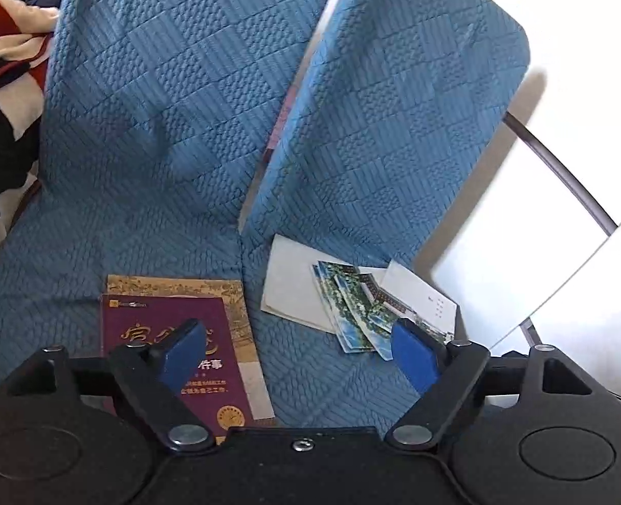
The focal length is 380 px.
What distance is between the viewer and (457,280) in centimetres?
80.0

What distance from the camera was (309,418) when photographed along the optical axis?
447mm

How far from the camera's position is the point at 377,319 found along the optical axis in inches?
24.42

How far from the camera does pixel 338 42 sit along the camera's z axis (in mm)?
458

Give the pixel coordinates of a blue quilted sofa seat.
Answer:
[48, 297]

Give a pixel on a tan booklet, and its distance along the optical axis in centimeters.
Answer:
(232,303), 51.2 centimeters

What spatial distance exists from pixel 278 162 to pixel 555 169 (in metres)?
0.532

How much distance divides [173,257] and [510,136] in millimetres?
712

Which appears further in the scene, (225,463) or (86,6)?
(86,6)

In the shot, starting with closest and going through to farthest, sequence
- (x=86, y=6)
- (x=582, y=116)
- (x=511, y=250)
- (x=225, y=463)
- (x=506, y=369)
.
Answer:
(x=225, y=463)
(x=506, y=369)
(x=86, y=6)
(x=582, y=116)
(x=511, y=250)

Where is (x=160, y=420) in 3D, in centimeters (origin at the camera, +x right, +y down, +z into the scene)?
(-2.9, 3.3, 6.4)

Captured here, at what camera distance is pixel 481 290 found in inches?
28.79

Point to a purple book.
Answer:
(196, 369)

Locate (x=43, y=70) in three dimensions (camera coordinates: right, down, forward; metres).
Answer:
(-0.427, -0.282, 0.436)

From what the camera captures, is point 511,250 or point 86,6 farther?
point 511,250

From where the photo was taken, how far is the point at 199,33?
43.6cm

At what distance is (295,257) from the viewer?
0.645m

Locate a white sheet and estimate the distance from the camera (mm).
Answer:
(294, 283), 605 mm

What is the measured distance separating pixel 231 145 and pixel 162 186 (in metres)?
0.132

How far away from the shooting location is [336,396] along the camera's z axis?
48.8 centimetres

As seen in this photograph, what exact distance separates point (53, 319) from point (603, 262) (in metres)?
0.811
